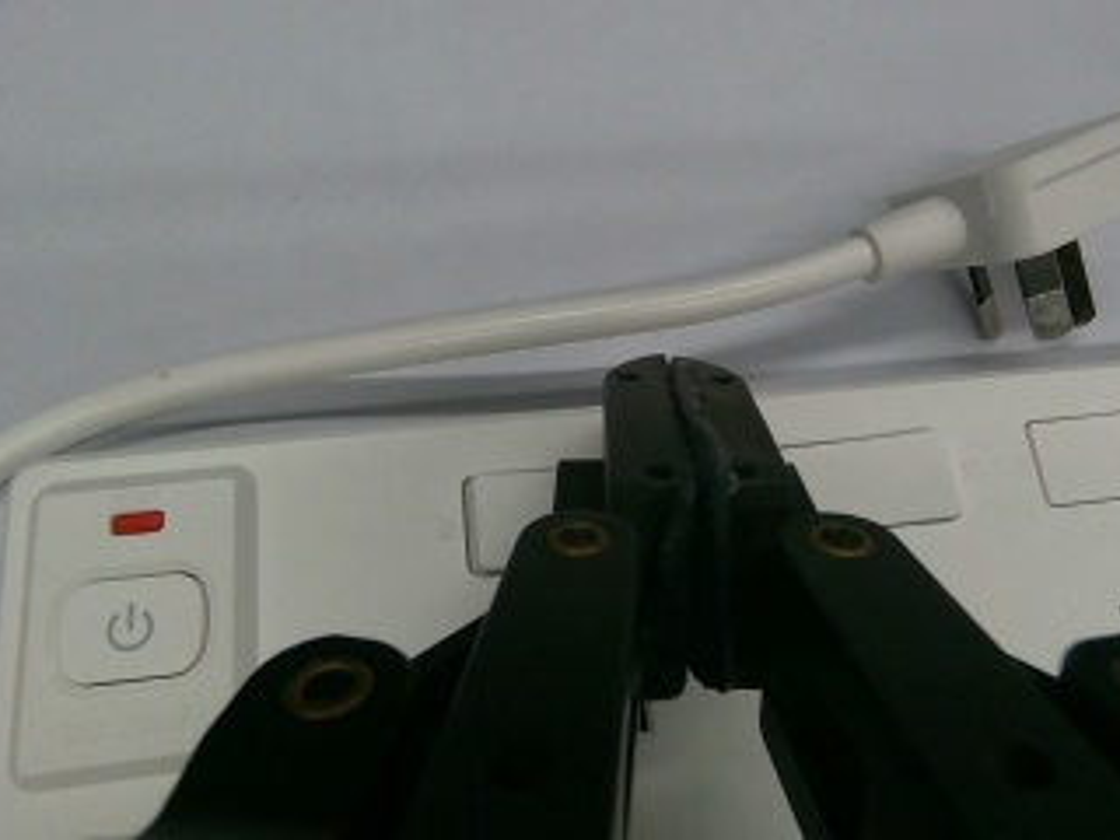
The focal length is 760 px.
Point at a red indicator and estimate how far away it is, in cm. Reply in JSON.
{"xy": [134, 523], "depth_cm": 10.1}
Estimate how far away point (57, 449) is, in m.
0.124
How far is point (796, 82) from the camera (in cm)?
16.6
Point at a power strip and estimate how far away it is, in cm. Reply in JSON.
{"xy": [1118, 498], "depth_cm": 11.7}
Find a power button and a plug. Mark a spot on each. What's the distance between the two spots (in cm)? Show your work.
Power button: pixel (134, 621), depth ≈ 9.7 cm
Plug: pixel (1072, 180), depth ≈ 12.3 cm
Difference across the image ≈ 15.2 cm
Depth difference = 12.3 − 9.7 = 2.6 cm
Distance = √(difference across the image² + depth difference²) = √(15.2² + 2.6²) = 15.4 cm
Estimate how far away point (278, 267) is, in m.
0.143
